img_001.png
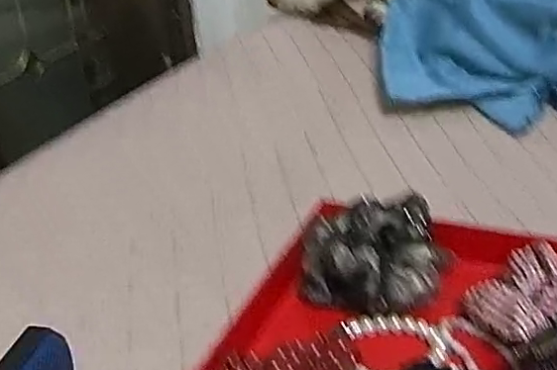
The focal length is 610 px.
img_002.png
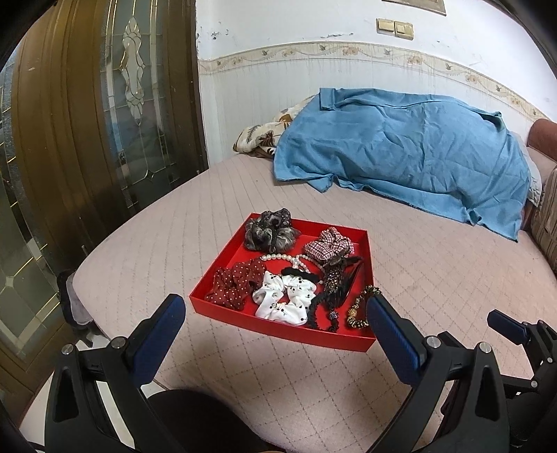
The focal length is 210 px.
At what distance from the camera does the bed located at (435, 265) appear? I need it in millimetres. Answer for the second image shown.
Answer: 344 mm
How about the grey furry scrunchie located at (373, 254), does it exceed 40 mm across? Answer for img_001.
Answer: yes
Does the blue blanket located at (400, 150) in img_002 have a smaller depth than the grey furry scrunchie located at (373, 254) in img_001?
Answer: no
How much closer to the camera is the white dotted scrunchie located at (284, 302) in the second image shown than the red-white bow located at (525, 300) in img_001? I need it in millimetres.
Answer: 71 mm
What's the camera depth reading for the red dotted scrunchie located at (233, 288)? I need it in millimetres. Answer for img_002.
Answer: 274 mm
